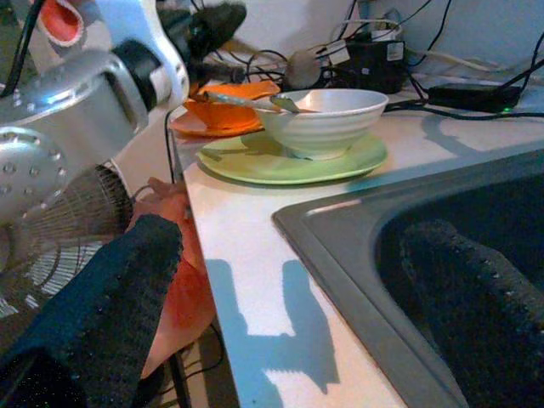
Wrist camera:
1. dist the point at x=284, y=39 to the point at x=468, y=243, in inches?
34in
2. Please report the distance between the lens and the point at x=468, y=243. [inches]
3in
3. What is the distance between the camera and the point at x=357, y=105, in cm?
43cm
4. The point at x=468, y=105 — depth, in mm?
545mm
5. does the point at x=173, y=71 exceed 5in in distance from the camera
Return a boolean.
true
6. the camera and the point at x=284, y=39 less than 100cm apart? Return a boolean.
true
